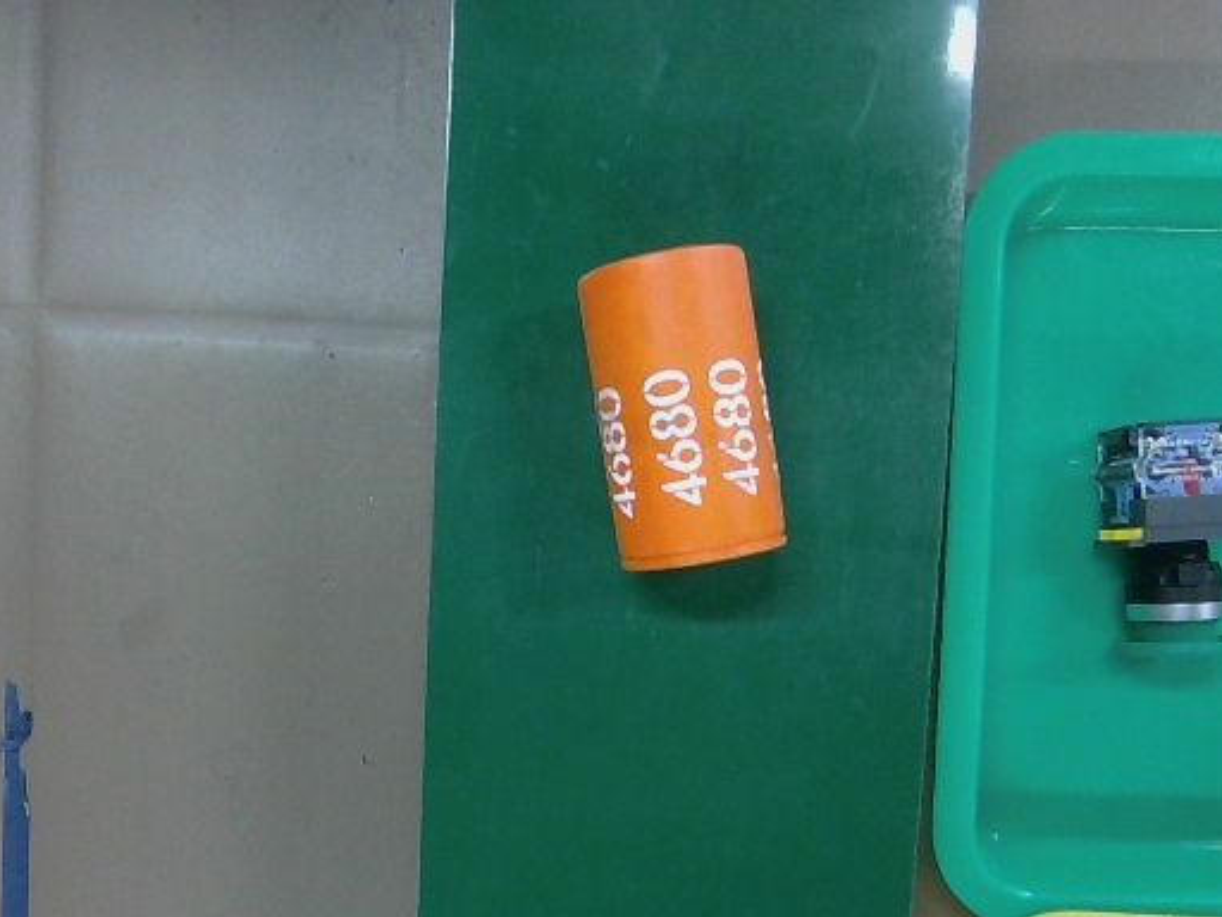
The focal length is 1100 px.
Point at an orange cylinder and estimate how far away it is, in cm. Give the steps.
Pixel: (686, 428)
Edge pixels: (657, 251), (705, 562)
Size in the image = sqrt((705 - 657)**2 + (562 - 251)**2) = 315 px
Actual size ~ 8.3 cm
Distance from the camera = focal length * actual size / size in the image = 1100 * 8.3 / 315 = 29.0 cm
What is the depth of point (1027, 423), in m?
0.385
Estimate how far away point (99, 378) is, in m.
0.397
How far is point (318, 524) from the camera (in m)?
0.397
